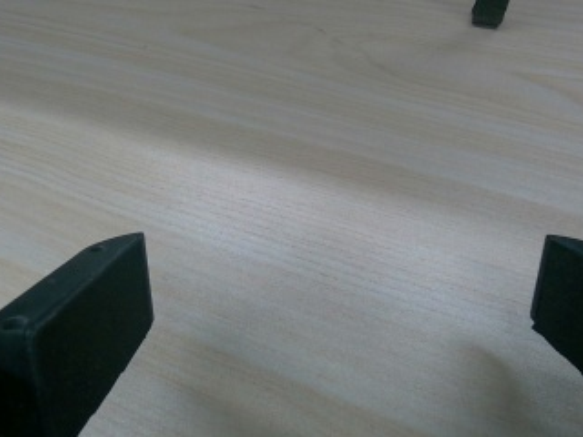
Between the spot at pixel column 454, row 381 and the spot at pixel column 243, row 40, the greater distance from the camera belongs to the spot at pixel column 243, row 40.
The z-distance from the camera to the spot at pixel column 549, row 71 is 21 centimetres.
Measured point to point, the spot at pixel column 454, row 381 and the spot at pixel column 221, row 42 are 21 centimetres apart.
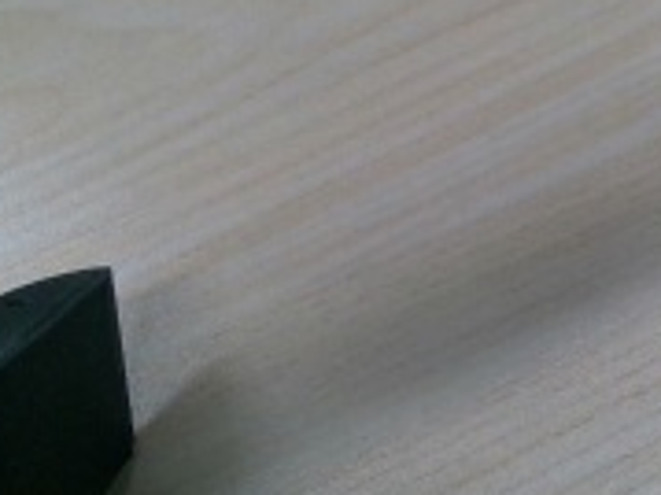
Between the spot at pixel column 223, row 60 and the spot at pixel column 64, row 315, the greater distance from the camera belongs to the spot at pixel column 223, row 60.
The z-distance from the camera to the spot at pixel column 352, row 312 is 15 centimetres.
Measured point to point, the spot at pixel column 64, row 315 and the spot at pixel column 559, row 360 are 8 centimetres apart.
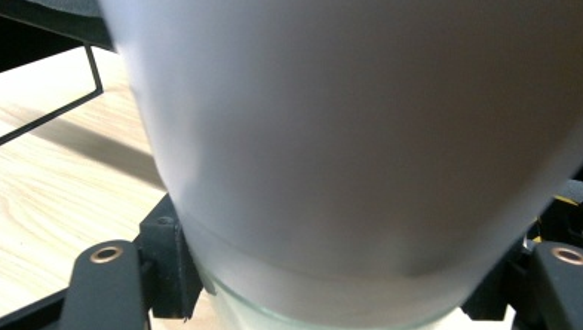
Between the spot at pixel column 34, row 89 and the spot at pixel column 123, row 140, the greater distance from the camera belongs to the spot at pixel column 34, row 89.
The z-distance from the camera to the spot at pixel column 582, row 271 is 6 centimetres.
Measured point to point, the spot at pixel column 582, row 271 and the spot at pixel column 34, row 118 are 55 centimetres apart.
